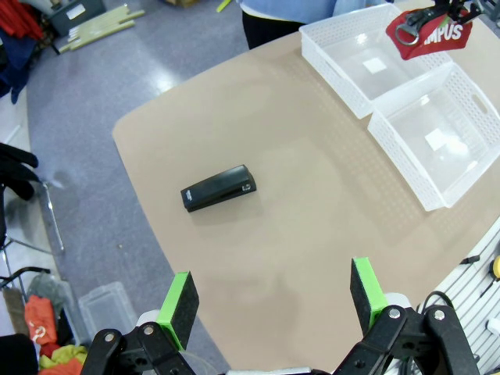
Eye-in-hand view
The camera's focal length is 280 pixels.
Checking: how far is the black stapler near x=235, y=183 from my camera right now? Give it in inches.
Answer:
Along the camera's viewing axis, the black stapler near x=235, y=183 is 16.8 in out.
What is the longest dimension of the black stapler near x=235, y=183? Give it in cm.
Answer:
Judging from the image, the black stapler near x=235, y=183 is about 11.5 cm long.
